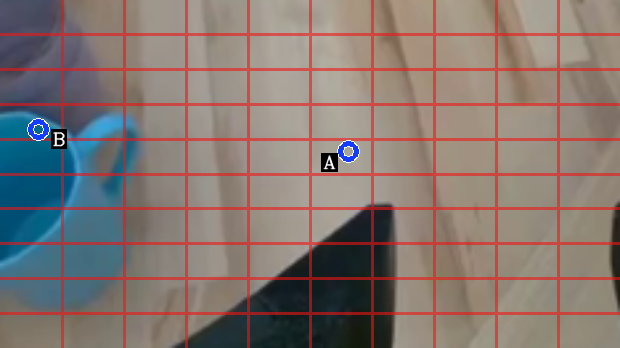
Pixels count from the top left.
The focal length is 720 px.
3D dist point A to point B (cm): 18.5
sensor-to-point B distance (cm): 41.9
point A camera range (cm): 48.8
